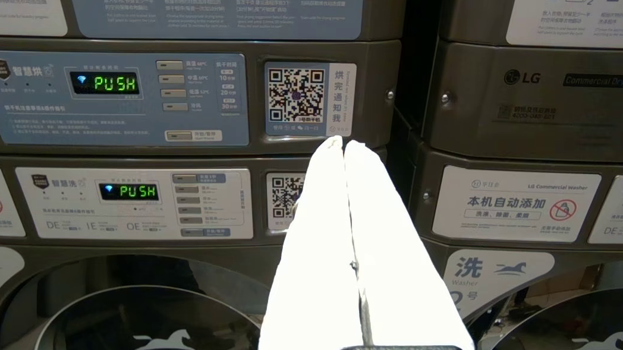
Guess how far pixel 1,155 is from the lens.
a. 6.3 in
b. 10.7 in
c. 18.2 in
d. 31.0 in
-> c
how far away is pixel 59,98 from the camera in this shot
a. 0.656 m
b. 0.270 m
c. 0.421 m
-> c
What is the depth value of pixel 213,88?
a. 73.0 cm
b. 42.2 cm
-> b
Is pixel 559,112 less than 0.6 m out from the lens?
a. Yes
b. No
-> a
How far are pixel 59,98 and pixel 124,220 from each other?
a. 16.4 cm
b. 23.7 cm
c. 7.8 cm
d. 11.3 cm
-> a
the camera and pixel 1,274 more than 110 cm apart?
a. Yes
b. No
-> b
